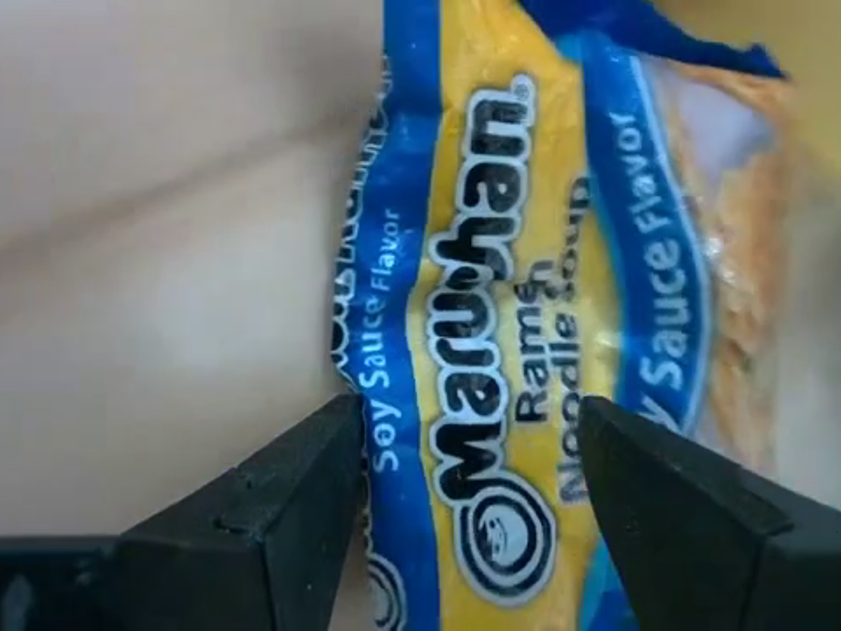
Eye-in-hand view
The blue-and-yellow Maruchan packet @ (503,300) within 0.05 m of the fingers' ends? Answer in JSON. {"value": true}
